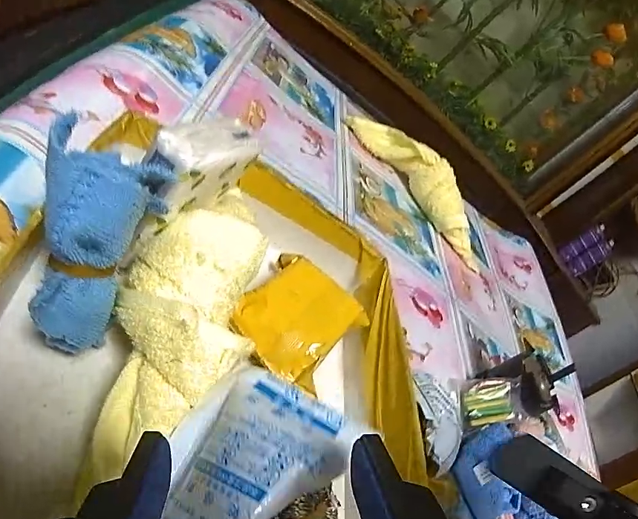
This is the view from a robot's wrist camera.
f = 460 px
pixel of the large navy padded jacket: Not in view
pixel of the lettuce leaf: Not visible
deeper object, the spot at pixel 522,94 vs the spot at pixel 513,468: The spot at pixel 522,94
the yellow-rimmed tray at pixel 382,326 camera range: 26.0 cm
